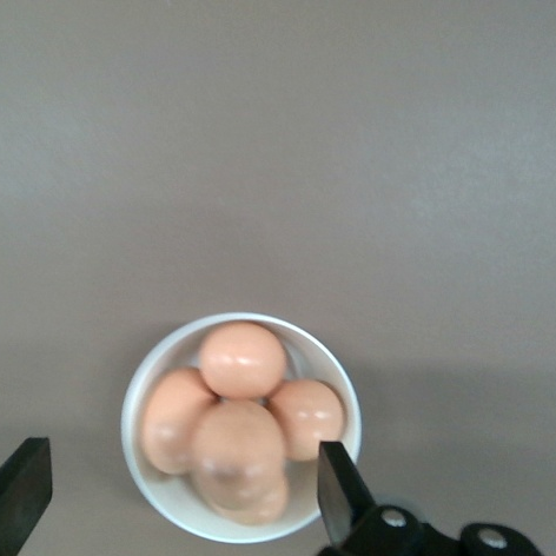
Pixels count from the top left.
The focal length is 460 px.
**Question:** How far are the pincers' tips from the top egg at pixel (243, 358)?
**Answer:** About 67 mm.

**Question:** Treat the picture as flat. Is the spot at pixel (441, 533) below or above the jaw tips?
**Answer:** Below.

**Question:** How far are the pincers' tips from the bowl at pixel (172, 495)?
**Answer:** About 90 mm.

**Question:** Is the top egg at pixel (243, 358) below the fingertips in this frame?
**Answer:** No.

